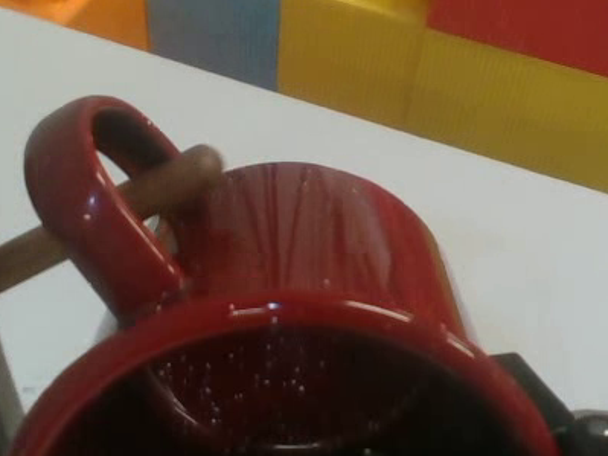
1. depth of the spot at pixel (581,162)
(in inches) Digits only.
37.4
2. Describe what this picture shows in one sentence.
A glossy red mug is seen from close above, with a brown wooden rod passing through its handle, over a white surface with a row of colourful blocks or panels behind it.
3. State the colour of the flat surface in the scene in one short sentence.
The flat surface is white.
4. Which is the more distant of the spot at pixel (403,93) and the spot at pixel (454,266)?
spot at pixel (403,93)
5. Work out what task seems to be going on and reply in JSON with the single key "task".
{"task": "hanging a red mug by its handle on a wooden rod, or taking it off"}
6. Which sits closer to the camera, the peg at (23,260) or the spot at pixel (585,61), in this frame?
peg at (23,260)
